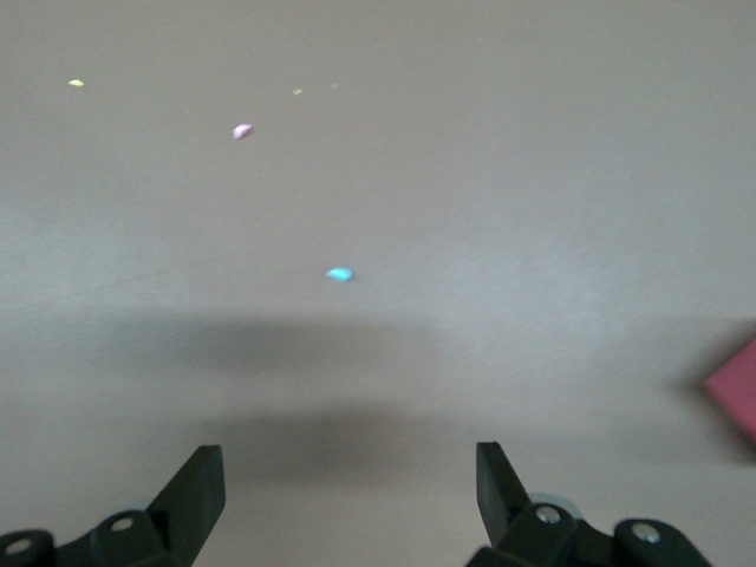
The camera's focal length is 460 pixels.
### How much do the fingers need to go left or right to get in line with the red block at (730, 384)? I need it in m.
0.201 m right

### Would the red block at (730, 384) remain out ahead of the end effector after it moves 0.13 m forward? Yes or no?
no

